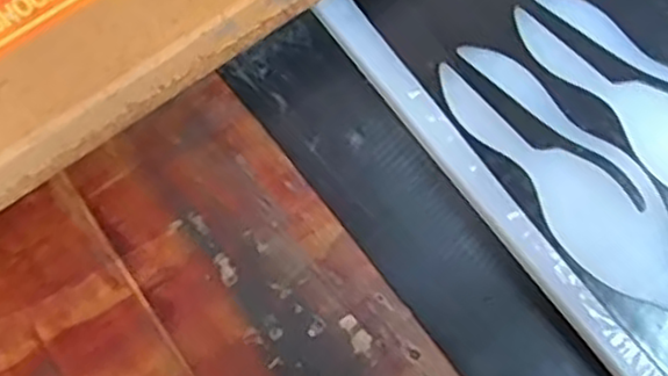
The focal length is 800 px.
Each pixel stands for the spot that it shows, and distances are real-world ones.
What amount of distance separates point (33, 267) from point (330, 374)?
10.69 inches

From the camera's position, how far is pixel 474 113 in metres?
0.698

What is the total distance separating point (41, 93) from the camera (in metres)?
0.587

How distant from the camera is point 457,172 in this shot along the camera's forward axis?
691 millimetres

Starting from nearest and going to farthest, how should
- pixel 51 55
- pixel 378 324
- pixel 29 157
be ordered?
1. pixel 51 55
2. pixel 29 157
3. pixel 378 324

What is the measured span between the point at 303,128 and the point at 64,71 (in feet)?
0.738

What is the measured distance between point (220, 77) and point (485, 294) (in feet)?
1.011

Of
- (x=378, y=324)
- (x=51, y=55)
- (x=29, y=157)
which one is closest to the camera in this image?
(x=51, y=55)

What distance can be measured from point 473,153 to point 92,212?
0.337m

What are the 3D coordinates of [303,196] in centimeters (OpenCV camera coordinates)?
(-2.7, 0.7, 71.6)

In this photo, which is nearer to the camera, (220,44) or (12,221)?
(220,44)

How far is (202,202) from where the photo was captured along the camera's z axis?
71.2 centimetres

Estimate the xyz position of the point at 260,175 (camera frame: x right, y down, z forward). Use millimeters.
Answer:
(-65, -11, 721)

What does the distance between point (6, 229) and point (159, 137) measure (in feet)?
0.500

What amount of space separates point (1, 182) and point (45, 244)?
10.6 cm

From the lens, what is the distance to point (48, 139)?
626 mm

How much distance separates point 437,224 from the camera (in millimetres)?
707

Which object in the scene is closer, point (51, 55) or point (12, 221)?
point (51, 55)

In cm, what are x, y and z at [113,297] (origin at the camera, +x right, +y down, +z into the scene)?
(-18.7, 9.3, 69.7)

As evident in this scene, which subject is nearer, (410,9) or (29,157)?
(29,157)

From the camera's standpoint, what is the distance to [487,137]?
693mm

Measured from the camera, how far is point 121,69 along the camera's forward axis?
62.4 centimetres

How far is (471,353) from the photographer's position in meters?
0.678
